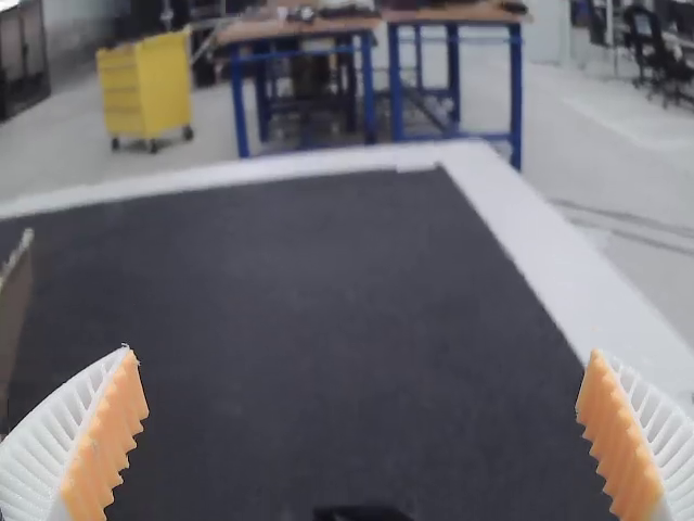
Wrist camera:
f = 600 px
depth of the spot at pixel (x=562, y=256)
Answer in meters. ~0.671 m
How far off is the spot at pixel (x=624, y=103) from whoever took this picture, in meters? ~4.314 m
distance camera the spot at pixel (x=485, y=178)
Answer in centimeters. ~94.3 cm
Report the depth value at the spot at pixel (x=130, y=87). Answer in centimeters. ~365.1 cm
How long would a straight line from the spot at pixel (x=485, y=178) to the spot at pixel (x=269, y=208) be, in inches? ~13.8 in
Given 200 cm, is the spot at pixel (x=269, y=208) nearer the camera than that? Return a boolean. true
